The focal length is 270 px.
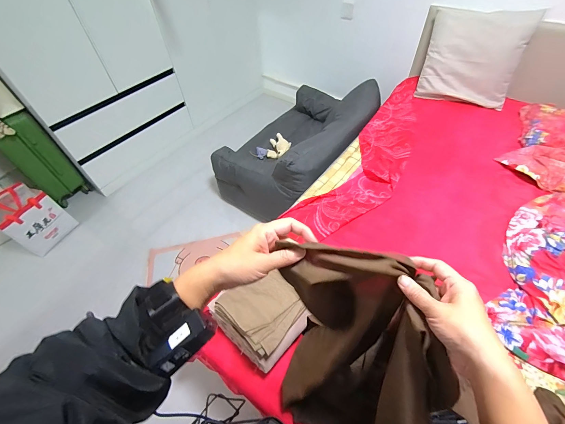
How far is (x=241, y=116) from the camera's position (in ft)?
8.078

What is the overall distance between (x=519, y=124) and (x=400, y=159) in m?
0.727

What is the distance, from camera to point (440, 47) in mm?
1442

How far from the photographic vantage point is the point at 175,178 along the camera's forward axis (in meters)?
2.298

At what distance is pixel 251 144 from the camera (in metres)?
1.792

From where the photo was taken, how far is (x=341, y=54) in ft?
7.954

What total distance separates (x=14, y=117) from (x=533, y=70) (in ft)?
8.533

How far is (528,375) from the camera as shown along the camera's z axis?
705 millimetres

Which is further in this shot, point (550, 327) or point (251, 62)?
point (251, 62)

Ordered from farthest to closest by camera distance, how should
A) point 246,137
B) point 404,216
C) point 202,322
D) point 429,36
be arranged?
point 246,137
point 429,36
point 404,216
point 202,322

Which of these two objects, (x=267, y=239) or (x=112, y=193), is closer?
(x=267, y=239)

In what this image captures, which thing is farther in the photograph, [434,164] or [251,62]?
[251,62]

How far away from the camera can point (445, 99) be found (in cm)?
155.6

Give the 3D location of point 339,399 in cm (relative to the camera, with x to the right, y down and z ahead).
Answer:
(14.6, 48.1, 69.0)

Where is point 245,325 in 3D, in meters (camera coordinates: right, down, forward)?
(-0.096, 0.294, 0.701)

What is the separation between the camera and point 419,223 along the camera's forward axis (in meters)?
1.074

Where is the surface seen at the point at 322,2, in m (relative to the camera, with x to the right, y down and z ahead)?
(0.314, -1.624, 2.145)

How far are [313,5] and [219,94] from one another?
1.005 metres

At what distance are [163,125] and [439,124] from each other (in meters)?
1.791

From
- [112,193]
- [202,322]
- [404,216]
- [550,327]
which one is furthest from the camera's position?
[112,193]

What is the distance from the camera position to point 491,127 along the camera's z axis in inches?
55.82

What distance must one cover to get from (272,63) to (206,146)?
0.929 meters

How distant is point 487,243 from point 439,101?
92.4cm
